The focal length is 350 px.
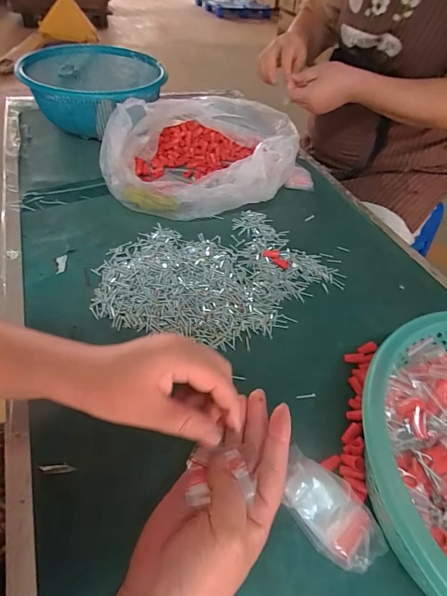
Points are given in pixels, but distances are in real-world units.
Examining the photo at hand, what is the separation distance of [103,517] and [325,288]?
0.378 meters

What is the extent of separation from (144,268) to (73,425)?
0.675 ft

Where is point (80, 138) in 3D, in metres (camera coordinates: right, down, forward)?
(-0.308, -0.346, 0.750)

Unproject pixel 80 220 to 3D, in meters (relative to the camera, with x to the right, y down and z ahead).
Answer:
(-0.229, -0.124, 0.555)

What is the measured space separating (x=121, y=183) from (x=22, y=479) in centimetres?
43.4

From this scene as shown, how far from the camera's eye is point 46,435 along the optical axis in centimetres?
32.8

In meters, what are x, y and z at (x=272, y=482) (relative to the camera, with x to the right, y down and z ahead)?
(0.034, 0.128, 0.240)

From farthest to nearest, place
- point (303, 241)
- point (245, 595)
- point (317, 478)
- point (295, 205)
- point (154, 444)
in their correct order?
1. point (295, 205)
2. point (303, 241)
3. point (154, 444)
4. point (317, 478)
5. point (245, 595)

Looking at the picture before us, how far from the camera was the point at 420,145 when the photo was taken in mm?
746

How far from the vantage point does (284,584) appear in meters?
0.270

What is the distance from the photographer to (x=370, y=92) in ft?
2.039

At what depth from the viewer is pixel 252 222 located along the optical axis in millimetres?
587

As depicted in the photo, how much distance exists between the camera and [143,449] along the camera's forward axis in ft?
1.126

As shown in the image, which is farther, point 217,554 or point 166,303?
point 166,303

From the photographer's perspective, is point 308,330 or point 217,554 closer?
point 217,554

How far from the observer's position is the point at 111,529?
0.311m

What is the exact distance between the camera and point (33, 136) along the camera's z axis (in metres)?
0.741

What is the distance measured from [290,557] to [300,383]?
158mm

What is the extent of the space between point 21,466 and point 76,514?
66mm

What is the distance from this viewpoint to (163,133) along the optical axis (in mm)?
743

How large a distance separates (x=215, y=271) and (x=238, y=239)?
0.100 m

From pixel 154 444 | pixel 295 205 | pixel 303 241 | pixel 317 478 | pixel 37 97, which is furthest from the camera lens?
pixel 37 97

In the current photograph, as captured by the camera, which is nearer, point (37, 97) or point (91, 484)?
point (91, 484)
